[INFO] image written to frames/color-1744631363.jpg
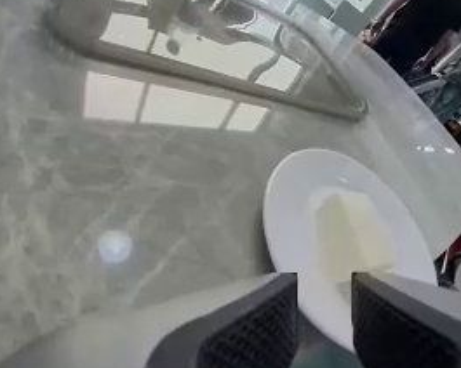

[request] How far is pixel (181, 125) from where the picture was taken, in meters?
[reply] Approximately 0.168 meters
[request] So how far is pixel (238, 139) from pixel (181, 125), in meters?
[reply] Approximately 0.040 meters
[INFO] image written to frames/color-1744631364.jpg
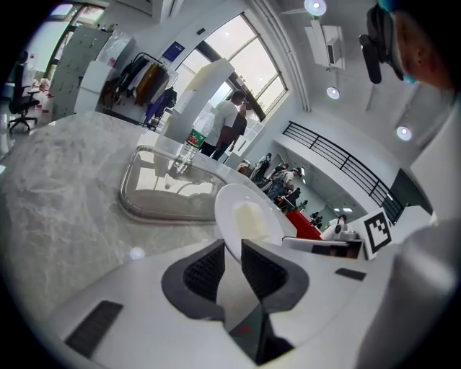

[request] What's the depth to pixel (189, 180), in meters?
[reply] Approximately 0.315 meters
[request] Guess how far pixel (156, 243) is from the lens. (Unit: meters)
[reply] Approximately 0.126 meters
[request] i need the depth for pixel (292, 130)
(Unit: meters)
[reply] Approximately 4.512 meters
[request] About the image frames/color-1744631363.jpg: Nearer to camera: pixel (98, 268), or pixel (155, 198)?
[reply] Pixel (98, 268)
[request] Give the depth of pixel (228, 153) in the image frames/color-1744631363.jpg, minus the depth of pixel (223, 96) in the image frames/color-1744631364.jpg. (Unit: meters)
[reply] -2.663 meters
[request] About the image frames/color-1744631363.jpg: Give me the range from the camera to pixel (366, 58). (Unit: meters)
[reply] Approximately 0.595 meters
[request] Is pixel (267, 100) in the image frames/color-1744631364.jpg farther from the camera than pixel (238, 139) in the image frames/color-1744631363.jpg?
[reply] Yes
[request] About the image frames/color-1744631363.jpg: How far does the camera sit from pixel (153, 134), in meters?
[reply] Approximately 0.156 meters
